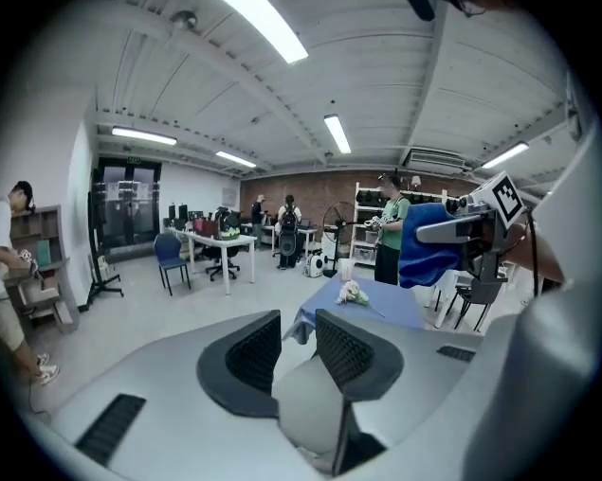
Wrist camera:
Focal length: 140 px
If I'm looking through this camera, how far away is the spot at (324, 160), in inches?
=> 141.3 inches
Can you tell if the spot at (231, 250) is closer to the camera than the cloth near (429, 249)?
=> no
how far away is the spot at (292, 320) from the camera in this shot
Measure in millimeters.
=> 1471 millimeters
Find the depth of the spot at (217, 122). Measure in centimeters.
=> 205.4 centimeters
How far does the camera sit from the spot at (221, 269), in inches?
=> 96.2 inches
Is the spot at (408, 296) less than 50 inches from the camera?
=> yes
